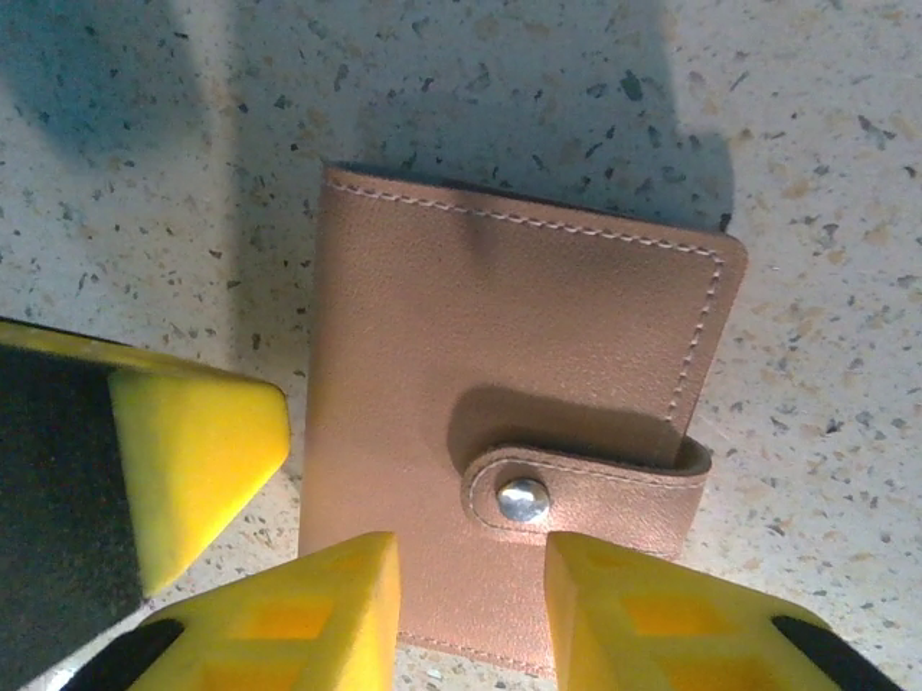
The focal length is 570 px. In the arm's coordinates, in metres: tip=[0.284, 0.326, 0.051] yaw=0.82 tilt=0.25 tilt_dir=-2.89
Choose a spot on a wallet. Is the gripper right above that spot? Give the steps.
Wallet: pixel (513, 346)
Spot straight below the gripper: (486, 512)
Gap right in the image ≈ 0.004 m
Gap up in the image ≈ 0.032 m
Image right, in the arm's axes = (cos(yaw), sin(yaw)) = (cos(0.82), sin(0.82)) = (0.682, 0.731)
Image up, in the arm's axes = (-sin(yaw), cos(yaw)) = (-0.731, 0.682)
Move = gap right × image right + gap up × image up = 0.004 × (0.682, 0.731) + 0.032 × (-0.731, 0.682) = (-0.021, 0.025) m
Target = tip + move = (0.284, 0.326) + (-0.021, 0.025) = (0.263, 0.351) m
Distance to move = √((-0.021)² + 0.025²) = 0.033 m
Lined up (within 0.02 m)? 0.033 ≥ 0.02, so no
